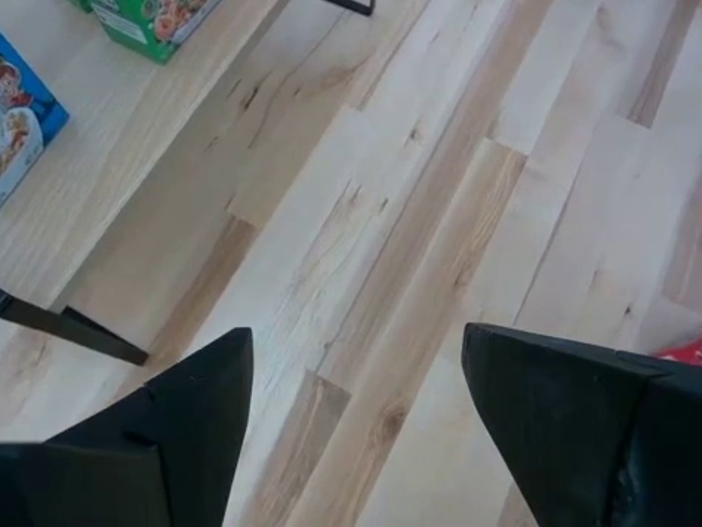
Input: Would shifting the green cereal box near column 151, row 21 to the right be the way to align it with the stationary gripper? (yes/no)
Output: Yes
Input: Moving forward 8 cm, would the gripper's fingertips stop short of the green cereal box near column 151, row 21? (yes/no)
Output: Yes
Input: Should the gripper move down or up in the image if it needs to close in on the green cereal box near column 151, row 21?
Output: Up
